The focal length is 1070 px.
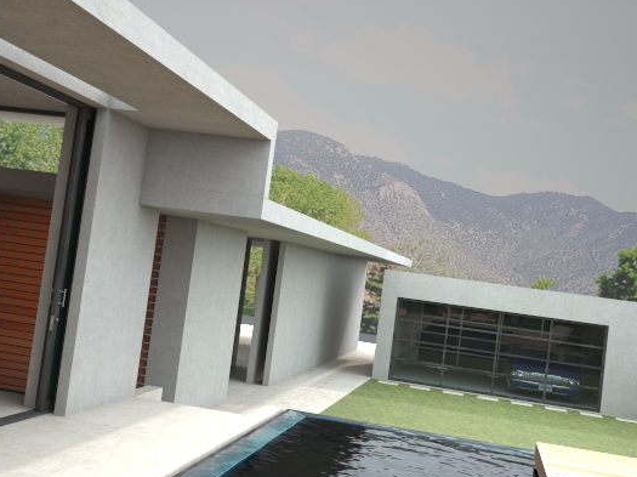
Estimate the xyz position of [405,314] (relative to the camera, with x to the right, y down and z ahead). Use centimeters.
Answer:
(220, 193, 2792)

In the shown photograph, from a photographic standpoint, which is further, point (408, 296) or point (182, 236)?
point (408, 296)

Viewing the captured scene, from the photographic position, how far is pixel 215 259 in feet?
54.3

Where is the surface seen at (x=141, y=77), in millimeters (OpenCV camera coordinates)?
(-1489, -1357, 8876)

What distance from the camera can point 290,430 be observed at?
12523mm

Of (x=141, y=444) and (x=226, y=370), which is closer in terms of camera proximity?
(x=141, y=444)

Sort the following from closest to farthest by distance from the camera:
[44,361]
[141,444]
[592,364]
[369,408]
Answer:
[141,444] → [44,361] → [369,408] → [592,364]

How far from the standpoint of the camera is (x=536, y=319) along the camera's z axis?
27438 millimetres

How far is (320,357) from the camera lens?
95.6 ft

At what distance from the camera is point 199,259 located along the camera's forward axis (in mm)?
15642

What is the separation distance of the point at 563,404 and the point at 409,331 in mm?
4076

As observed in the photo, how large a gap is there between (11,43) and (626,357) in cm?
2176

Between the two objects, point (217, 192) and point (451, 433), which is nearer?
point (217, 192)

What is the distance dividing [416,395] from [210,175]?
45.3ft

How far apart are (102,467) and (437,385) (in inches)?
766

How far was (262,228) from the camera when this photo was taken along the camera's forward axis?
15961mm

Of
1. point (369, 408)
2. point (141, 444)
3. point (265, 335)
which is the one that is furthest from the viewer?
point (265, 335)

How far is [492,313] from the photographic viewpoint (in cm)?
2760

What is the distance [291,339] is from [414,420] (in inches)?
192

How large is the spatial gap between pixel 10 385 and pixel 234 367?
9724 mm

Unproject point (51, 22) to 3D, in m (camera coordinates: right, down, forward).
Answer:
(-1.79, -1.45, 7.01)

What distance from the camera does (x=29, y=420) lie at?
34.8 ft

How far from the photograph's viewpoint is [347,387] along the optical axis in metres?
24.3
